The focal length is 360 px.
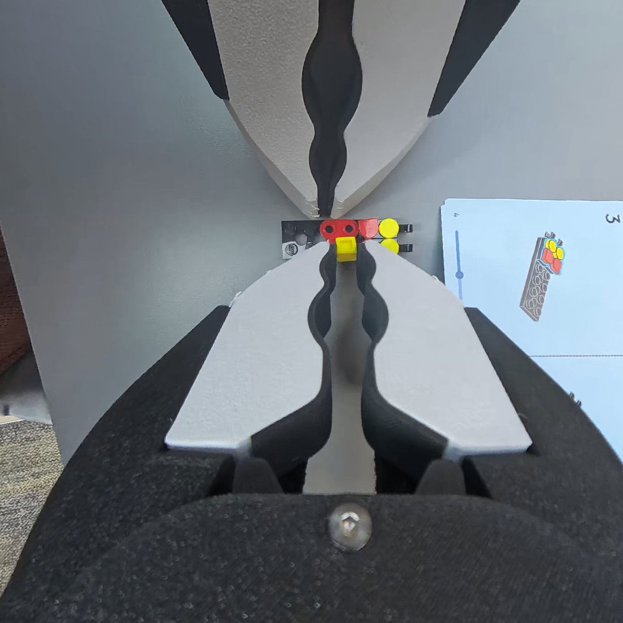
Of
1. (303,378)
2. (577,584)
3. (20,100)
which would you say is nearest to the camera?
(577,584)

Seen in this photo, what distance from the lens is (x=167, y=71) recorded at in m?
0.145

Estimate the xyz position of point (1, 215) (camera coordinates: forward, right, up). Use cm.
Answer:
(16.3, -12.8, 4.2)

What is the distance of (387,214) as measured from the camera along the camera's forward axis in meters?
0.149

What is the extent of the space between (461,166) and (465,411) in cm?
11.5

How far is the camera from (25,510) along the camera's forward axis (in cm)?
105.7

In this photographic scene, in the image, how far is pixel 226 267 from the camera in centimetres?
16.0

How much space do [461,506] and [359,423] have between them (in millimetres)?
118

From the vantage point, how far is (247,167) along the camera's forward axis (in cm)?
15.0

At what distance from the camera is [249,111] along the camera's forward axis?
101 millimetres

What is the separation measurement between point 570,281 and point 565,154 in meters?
0.054

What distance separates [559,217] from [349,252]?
0.300ft

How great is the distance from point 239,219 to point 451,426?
121 millimetres

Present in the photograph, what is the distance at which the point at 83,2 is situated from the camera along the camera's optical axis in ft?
0.468

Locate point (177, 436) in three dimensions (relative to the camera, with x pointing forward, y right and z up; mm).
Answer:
(69, -23, -21)

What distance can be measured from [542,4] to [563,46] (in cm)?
1.9

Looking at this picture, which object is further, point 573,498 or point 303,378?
point 303,378

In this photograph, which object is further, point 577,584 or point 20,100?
point 20,100

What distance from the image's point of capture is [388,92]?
0.094 meters

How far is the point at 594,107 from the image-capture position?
13.2 centimetres

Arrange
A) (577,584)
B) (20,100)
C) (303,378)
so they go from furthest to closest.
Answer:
(20,100)
(303,378)
(577,584)

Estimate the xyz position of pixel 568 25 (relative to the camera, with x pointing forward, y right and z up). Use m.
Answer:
(0.127, 0.106, 0.117)
